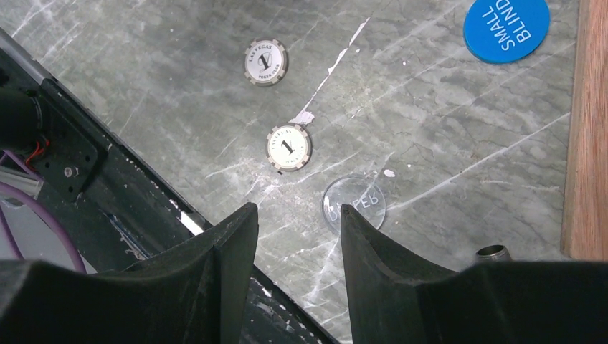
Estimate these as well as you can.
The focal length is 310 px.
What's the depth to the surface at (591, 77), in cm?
18.7

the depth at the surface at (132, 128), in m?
0.304

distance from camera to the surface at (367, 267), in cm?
7.6

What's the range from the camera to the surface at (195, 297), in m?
0.069

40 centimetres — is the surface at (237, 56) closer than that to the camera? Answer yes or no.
Yes

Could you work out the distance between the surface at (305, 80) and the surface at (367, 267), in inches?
7.9

